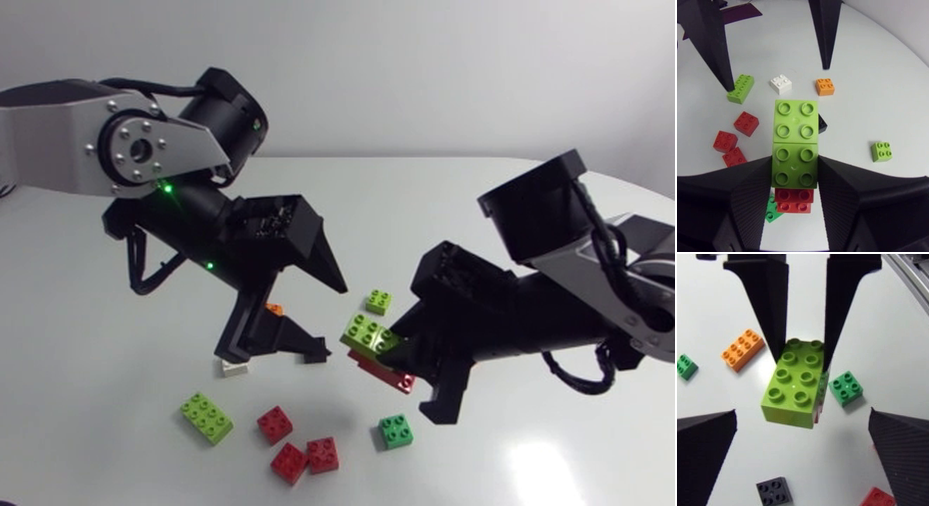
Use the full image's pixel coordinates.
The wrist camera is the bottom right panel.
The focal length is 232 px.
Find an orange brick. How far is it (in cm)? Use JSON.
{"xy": [743, 349], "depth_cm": 33.2}
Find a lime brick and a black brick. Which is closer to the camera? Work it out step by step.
Lime brick: at (795, 383), depth ≈ 14.3 cm
Black brick: at (773, 490), depth ≈ 22.7 cm
Comparison: 14.3 < 22.7
Answer: lime brick
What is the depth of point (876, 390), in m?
0.284
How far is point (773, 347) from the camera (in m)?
0.157
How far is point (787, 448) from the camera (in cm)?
26.7
